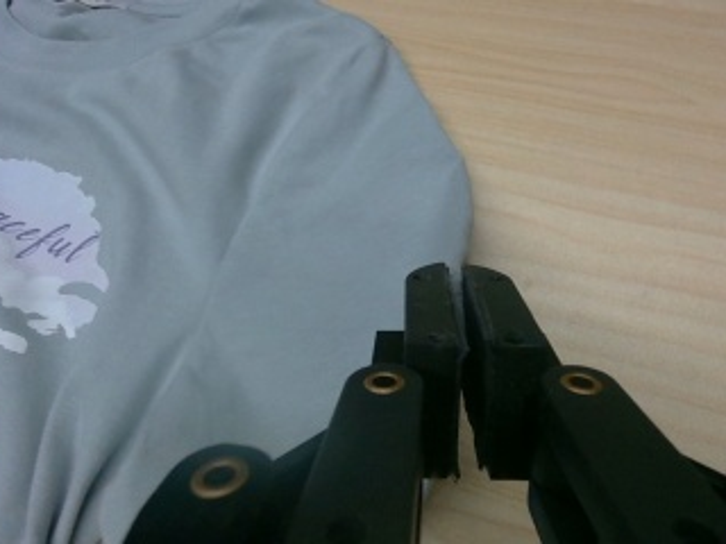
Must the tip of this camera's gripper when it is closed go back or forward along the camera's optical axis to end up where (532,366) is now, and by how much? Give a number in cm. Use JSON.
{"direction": "back", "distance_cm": 3.6}

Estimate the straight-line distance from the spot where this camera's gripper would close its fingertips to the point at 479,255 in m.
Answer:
0.063

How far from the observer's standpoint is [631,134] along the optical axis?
0.579 feet

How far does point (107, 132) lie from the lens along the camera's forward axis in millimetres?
230

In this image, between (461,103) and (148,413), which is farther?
(461,103)

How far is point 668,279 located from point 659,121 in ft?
0.219

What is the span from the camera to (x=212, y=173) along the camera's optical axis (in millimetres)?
211

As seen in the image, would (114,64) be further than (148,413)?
Yes

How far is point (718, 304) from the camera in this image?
144 mm

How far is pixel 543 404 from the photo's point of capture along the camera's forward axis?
0.229ft

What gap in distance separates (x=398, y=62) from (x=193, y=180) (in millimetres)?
102

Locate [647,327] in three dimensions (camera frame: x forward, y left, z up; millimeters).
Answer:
(146, -89, -17)

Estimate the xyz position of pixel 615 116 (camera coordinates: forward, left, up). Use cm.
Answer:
(18.2, -9.8, 6.0)

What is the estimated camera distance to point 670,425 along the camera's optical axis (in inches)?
5.24

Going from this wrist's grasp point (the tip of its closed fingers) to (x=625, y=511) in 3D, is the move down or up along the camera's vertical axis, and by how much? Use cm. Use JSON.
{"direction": "down", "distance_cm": 1.8}

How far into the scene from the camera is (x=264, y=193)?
0.201 m

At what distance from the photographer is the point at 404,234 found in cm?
17.7

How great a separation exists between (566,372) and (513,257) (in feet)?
0.320

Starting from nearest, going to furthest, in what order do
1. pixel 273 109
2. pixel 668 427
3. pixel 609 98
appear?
pixel 668 427 → pixel 609 98 → pixel 273 109

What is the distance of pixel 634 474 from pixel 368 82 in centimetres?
19.7

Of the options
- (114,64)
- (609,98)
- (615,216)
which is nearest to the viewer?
(615,216)

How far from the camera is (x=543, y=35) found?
20.8 centimetres

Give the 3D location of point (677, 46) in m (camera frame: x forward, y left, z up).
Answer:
(0.190, -0.129, 0.093)

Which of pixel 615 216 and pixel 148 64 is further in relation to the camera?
pixel 148 64

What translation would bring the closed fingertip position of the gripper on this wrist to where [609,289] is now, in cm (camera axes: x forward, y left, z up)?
(4.3, -6.1, 0.1)

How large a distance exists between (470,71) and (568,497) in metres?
0.185

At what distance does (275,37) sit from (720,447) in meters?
0.243
